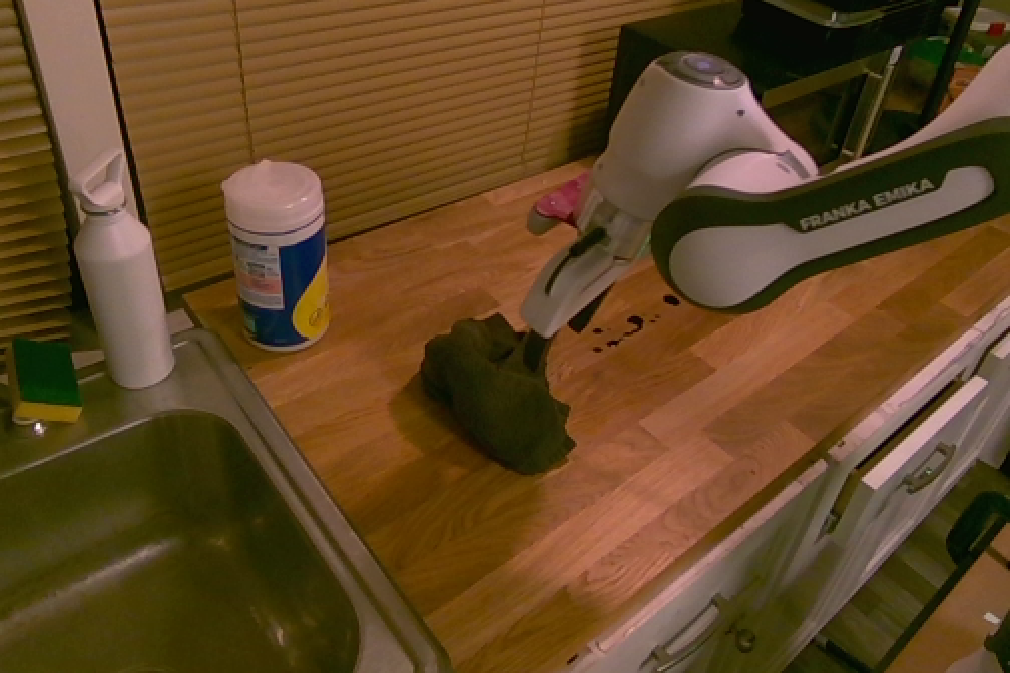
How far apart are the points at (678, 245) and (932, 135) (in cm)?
17.5
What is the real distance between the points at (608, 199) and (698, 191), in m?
0.103
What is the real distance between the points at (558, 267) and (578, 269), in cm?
2.4
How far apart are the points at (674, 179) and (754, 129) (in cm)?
7.2
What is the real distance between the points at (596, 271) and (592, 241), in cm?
2.9
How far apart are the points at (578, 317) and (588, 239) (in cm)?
20.1
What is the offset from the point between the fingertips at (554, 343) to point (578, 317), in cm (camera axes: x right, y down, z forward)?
2.7, -2.6, 1.9
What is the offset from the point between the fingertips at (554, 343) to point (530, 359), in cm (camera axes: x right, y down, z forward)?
-2.7, 1.0, -4.1
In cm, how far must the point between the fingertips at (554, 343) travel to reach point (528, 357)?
5.1
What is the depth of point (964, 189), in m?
0.489
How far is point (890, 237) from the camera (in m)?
0.516
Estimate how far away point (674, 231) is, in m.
0.577
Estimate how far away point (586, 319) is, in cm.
86.2
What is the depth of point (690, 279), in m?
0.573
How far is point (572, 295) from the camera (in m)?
0.683
